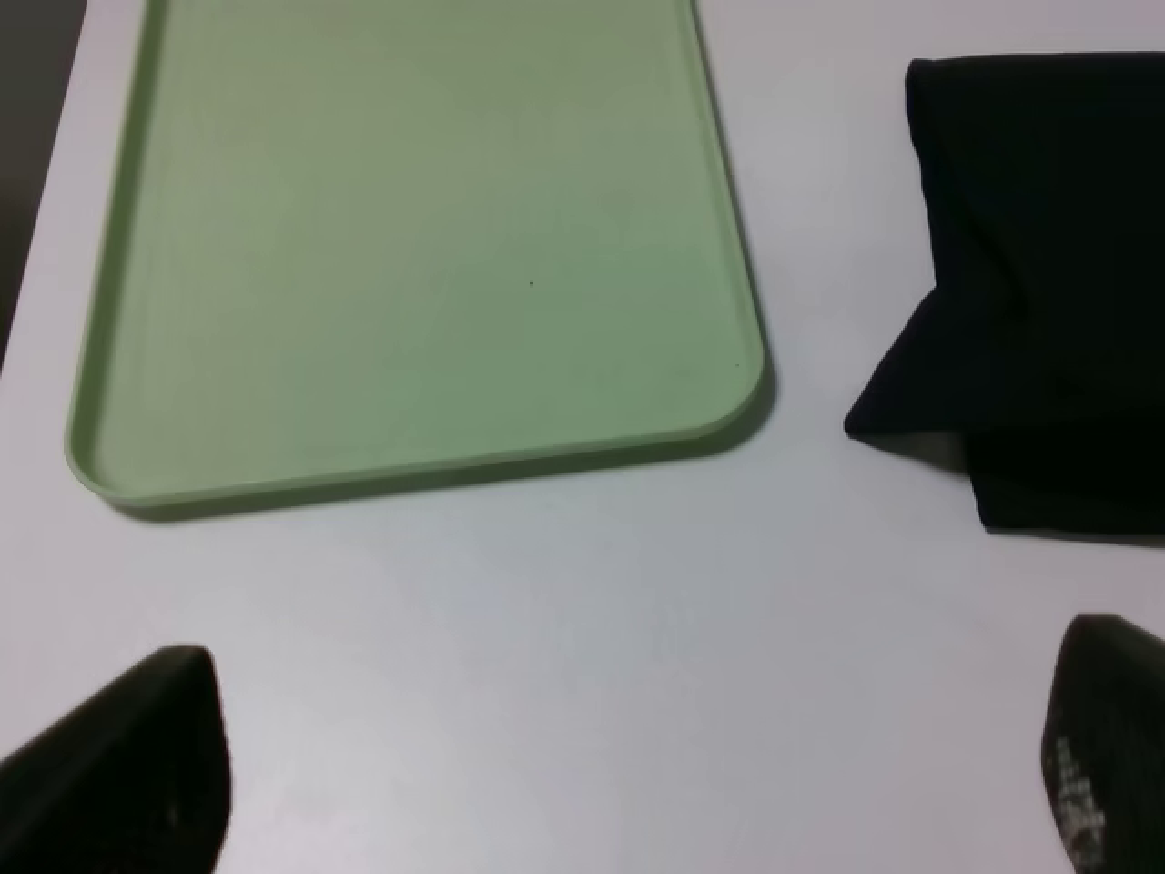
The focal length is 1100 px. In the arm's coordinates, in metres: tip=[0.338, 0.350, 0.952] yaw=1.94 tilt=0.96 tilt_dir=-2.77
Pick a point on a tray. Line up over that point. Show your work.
Tray: pixel (423, 235)
Going straight down, the gripper lands: below the picture
Error right in the picture ≈ -0.073 m
Error up in the picture ≈ 0.280 m
Picture right, in the arm's axes = (cos(yaw), sin(yaw)) = (cos(1.94), sin(1.94)) = (-0.361, 0.933)
Picture up, in the arm's axes = (-sin(yaw), cos(yaw)) = (-0.933, -0.361)
Move = error right * picture right + error up * picture up = -0.073 * (-0.361, 0.933) + 0.280 * (-0.933, -0.361) = (-0.235, -0.169) m
New position = tip + move = (0.338, 0.350) + (-0.235, -0.169) = (0.103, 0.181) m
Length of the move = sqrt((-0.235)^2 + (-0.169)^2) = 0.289 m
Lined up before the move (within 0.02 m)? 0.289 >= 0.02, so no
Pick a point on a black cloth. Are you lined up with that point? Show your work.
Black cloth: pixel (1029, 354)
Going straight down, the gripper lands: below the picture
Error right in the picture ≈ 0.146 m
Error up in the picture ≈ 0.185 m
Picture right, in the arm's axes = (cos(yaw), sin(yaw)) = (cos(1.94), sin(1.94)) = (-0.361, 0.933)
Picture up, in the arm's axes = (-sin(yaw), cos(yaw)) = (-0.933, -0.361)
Move = error right * picture right + error up * picture up = 0.146 * (-0.361, 0.933) + 0.185 * (-0.933, -0.361) = (-0.225, 0.069) m
New position = tip + move = (0.338, 0.350) + (-0.225, 0.069) = (0.113, 0.419) m
Length of the move = sqrt((-0.225)^2 + 0.069^2) = 0.235 m
Lined up (within 0.02 m)? 0.235 >= 0.02, so no
